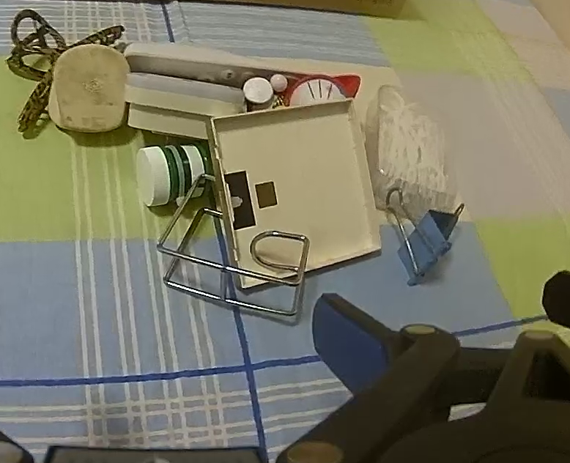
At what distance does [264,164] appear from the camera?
28.4cm

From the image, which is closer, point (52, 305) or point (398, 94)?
point (52, 305)

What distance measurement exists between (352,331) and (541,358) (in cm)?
4.7

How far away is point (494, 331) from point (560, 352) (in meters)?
0.236

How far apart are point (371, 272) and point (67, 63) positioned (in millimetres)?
207

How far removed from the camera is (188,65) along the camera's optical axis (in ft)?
1.027

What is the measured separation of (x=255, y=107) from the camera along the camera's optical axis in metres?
0.318

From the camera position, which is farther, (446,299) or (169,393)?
(446,299)

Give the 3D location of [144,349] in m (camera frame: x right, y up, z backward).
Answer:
(-0.063, -0.056, -0.246)

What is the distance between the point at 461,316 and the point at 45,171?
0.830 ft

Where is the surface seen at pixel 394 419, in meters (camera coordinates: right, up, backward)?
(0.017, -0.027, -0.076)

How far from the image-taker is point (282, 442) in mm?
242

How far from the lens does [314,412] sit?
10.04 inches

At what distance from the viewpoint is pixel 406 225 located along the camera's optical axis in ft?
1.100

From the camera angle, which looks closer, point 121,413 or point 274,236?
point 121,413

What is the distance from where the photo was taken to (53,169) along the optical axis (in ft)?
0.924

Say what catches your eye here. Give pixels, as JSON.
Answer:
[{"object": "bent steel wire stand", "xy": [229, 258]}]

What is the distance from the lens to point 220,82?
1.071 ft
